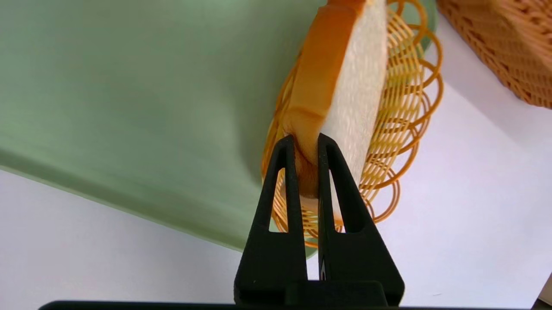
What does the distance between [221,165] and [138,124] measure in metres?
0.065

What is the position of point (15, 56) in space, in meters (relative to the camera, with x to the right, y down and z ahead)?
(-0.157, -0.060, 0.166)

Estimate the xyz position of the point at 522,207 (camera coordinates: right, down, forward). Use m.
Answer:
(0.311, 0.064, 0.352)

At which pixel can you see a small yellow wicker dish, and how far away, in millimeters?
[406,116], 216 millimeters

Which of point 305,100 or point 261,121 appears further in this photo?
point 261,121

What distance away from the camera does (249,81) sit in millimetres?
212

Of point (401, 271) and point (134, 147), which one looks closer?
point (134, 147)

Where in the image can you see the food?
(345, 81)

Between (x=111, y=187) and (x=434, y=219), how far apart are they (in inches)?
12.33

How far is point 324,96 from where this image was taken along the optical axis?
113 mm

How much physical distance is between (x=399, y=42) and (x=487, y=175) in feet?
0.721

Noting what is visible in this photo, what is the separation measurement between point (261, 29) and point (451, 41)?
0.624ft

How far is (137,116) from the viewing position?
0.193 m

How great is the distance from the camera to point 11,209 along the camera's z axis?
181 mm

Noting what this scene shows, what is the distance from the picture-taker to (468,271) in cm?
34.1

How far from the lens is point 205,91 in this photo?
0.668 ft

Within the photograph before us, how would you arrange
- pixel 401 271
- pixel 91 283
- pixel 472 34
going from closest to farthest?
pixel 91 283
pixel 472 34
pixel 401 271

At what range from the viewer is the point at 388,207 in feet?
0.909

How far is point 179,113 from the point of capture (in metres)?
0.201
